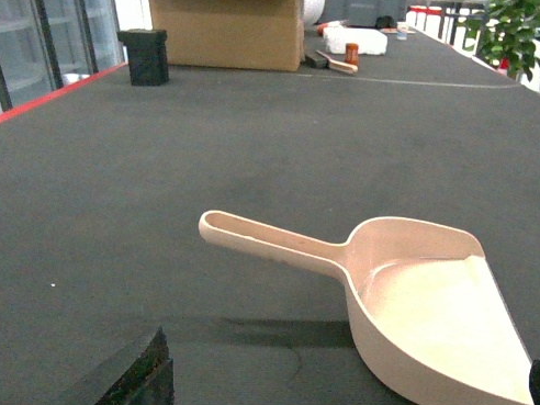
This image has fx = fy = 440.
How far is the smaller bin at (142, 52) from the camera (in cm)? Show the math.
Physical size ≈ 14.7 cm
Edges: (141, 30), (144, 85)
Size in the image = √((144 - 141)² + (85 - 30)²) = 55 px
Distance from the camera = focal length × physical size / size in the image = 440 × 14.7 / 55 = 117.6 cm
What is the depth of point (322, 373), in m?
0.35
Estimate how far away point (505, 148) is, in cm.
85.3
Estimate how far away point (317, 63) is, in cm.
157.8
